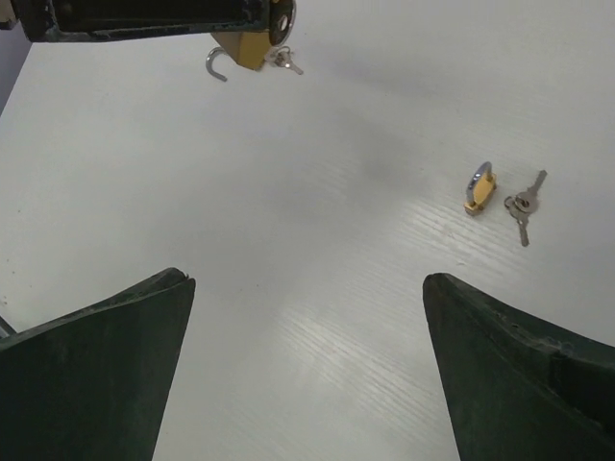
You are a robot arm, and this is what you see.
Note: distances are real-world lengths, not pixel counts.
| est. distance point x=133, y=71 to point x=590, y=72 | 44.9 centimeters |
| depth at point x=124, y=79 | 47.9 centimeters |
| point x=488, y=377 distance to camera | 9.5 centimeters |
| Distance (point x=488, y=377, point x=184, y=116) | 41.0 centimeters |
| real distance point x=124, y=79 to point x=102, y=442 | 48.0 centimeters |
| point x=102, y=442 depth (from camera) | 8.8 centimeters |
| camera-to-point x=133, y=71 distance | 47.5 centimeters |
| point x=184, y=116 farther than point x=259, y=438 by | 7.8 centimeters |
